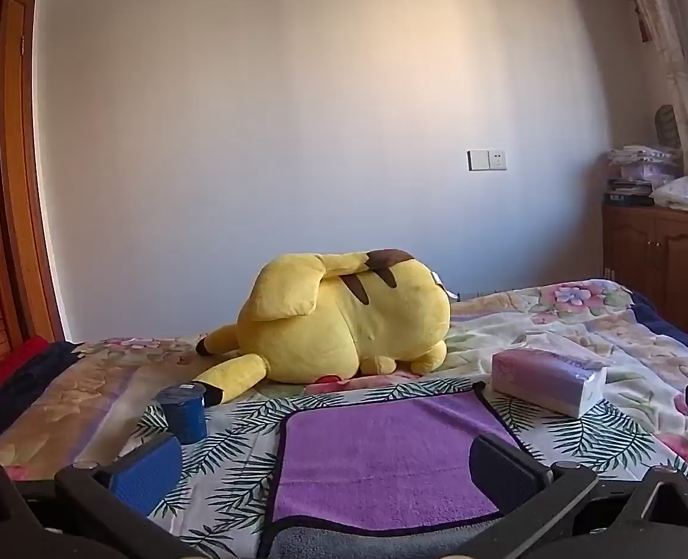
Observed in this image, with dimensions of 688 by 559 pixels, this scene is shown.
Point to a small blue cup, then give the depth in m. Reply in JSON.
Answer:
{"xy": [184, 410], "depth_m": 0.535}

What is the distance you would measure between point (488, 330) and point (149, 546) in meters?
0.972

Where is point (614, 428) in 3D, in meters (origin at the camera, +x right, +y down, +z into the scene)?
(0.354, 0.180, 0.479)

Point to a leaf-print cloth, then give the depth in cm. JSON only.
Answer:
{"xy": [228, 458], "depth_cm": 50.7}

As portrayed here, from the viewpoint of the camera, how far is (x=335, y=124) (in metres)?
1.732

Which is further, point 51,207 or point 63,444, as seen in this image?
point 51,207

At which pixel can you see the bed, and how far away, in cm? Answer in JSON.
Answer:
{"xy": [625, 331], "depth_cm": 86.5}

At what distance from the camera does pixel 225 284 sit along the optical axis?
181.5 cm

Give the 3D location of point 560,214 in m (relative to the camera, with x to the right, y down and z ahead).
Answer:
(0.974, -0.312, 1.841)

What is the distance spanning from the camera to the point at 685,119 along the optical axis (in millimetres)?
1393

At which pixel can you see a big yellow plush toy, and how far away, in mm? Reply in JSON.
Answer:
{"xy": [342, 316], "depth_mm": 781}

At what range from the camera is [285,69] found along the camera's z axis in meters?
1.675

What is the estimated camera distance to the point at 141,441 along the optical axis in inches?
21.14

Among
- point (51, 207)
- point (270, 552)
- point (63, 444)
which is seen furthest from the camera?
point (51, 207)

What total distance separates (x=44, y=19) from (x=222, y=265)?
155.7cm

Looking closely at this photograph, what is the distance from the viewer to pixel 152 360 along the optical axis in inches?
35.41

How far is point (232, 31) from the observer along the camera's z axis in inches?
63.96

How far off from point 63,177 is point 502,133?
190.9 centimetres

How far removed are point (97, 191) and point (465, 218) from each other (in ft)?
5.153

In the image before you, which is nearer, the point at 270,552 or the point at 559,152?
the point at 270,552

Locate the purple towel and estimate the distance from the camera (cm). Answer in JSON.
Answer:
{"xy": [384, 458], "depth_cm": 47.9}

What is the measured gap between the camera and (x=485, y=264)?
1864 mm
